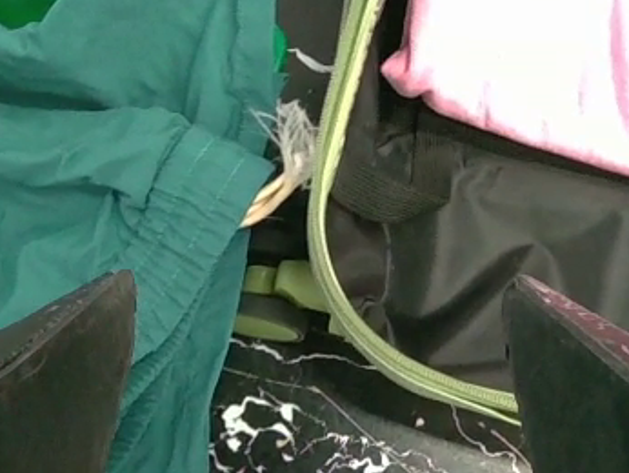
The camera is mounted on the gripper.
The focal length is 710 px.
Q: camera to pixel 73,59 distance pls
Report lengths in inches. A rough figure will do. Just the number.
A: 14
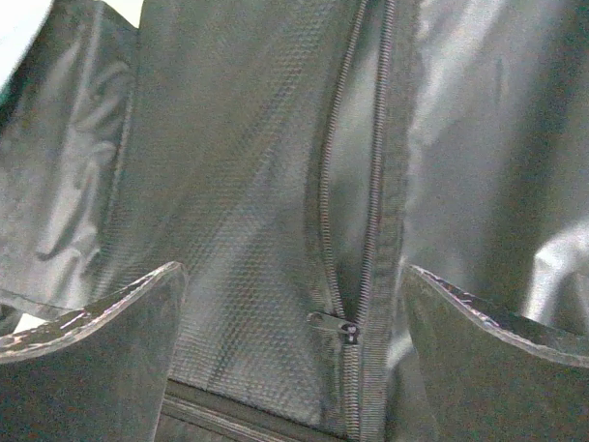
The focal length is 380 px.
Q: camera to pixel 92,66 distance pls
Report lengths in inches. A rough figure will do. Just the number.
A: 12
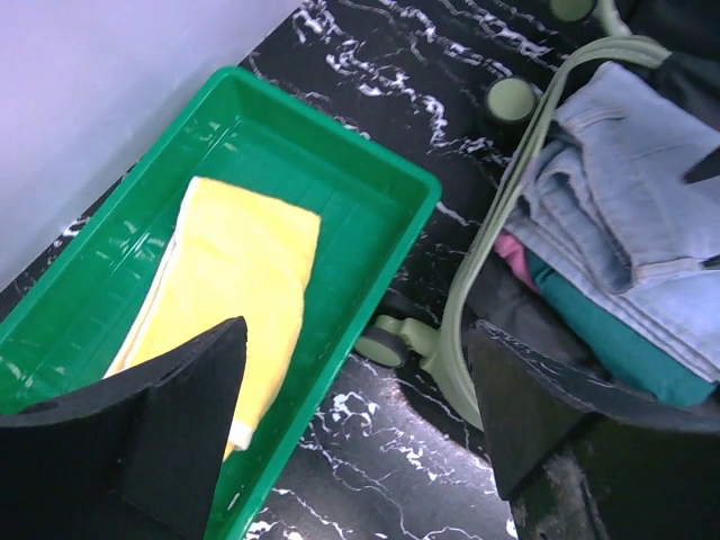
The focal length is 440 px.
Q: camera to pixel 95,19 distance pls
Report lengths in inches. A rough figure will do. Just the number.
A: 13
